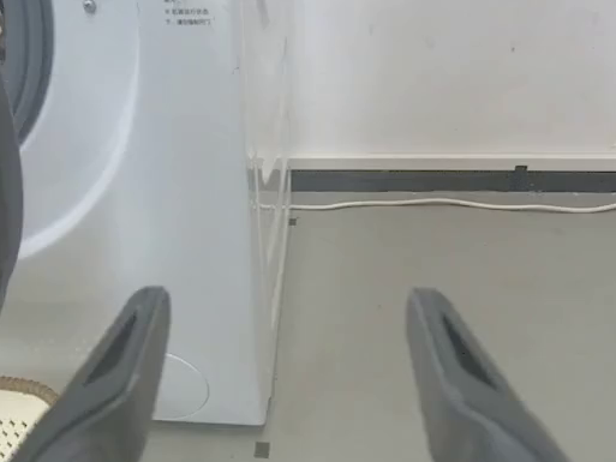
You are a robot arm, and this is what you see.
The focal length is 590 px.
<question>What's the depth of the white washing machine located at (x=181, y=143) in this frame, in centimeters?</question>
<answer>43.1 centimeters.</answer>
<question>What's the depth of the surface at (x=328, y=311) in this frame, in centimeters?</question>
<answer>82.2 centimeters.</answer>
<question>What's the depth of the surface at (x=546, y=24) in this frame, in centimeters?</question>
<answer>90.5 centimeters.</answer>
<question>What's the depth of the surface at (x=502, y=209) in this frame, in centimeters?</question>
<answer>102.8 centimeters.</answer>
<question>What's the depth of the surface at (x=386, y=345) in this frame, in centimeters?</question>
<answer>76.6 centimeters.</answer>
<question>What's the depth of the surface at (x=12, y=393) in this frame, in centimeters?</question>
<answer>51.9 centimeters.</answer>
